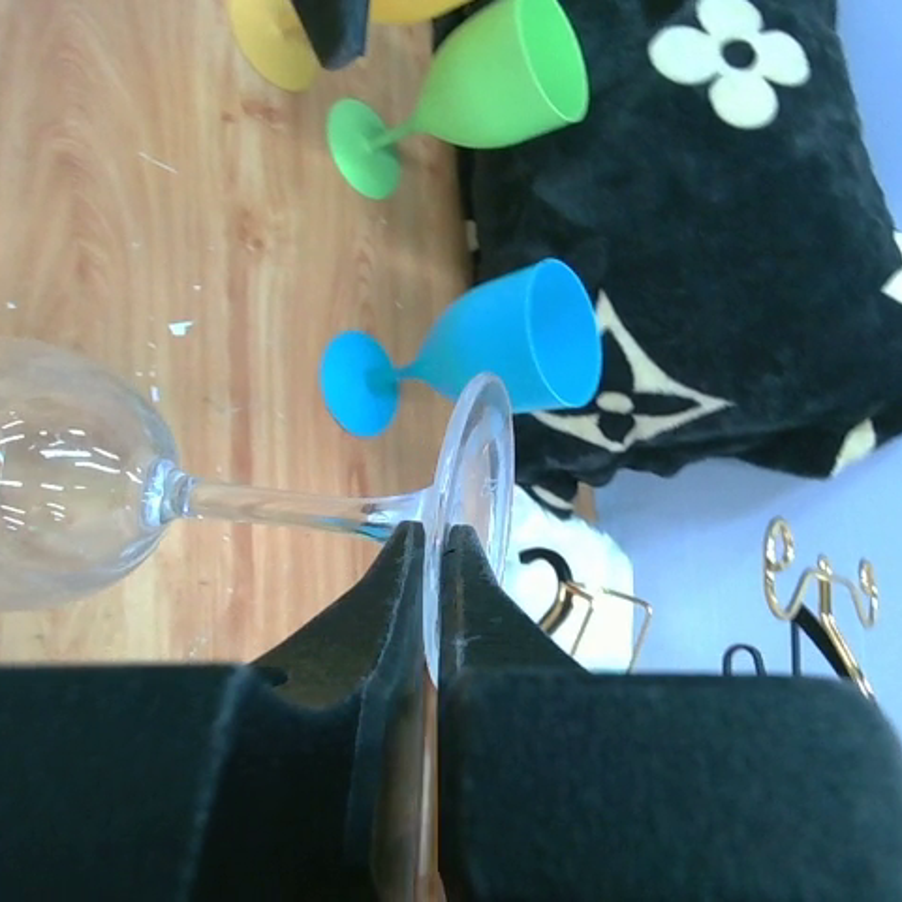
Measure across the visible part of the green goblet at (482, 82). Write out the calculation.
Real span ≈ 18.3 cm
Opposite edges: (329, 143), (577, 45)
Span in pixels = √((577 − 329)² + (143 − 45)²) = 267 px
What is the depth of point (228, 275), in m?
0.436
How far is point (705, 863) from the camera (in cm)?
2.9
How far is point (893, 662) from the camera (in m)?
0.631
